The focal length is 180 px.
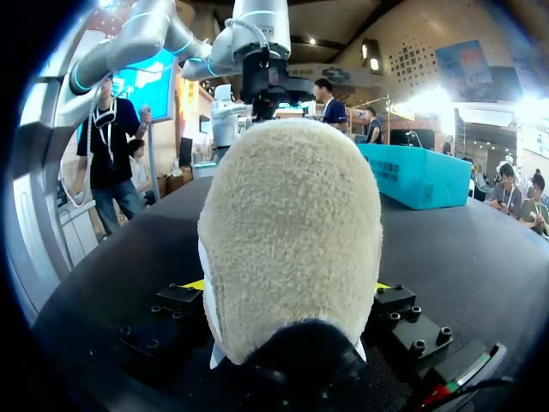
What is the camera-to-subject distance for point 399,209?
1.136ft

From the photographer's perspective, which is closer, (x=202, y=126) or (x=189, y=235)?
(x=189, y=235)

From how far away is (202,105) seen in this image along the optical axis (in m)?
4.572

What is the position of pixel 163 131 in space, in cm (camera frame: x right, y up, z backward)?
(-276.2, 178.0, -306.1)

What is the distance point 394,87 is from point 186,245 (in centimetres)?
695.8

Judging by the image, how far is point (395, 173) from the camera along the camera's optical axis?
394 mm

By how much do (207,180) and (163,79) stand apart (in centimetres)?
106.3

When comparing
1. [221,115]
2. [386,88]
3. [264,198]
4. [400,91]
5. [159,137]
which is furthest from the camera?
[386,88]

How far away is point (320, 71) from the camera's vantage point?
16.426 feet

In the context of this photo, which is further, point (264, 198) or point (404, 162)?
point (404, 162)

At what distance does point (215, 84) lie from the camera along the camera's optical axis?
494.1 cm

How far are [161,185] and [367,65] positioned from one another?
22.798 feet

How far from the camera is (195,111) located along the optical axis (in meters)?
4.097

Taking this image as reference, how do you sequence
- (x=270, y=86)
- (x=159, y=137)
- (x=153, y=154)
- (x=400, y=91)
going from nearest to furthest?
1. (x=270, y=86)
2. (x=153, y=154)
3. (x=159, y=137)
4. (x=400, y=91)

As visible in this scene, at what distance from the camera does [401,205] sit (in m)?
0.366

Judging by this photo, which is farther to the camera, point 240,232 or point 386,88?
point 386,88

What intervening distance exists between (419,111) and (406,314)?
6.515m

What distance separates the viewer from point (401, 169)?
1.213ft

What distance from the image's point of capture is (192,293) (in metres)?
0.077

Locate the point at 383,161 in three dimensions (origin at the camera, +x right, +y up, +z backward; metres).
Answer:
(0.271, 0.139, -0.443)

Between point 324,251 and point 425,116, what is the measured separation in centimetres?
648.0

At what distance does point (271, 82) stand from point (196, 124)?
5.357 metres

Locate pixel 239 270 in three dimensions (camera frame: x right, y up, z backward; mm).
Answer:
(-12, -16, -44)
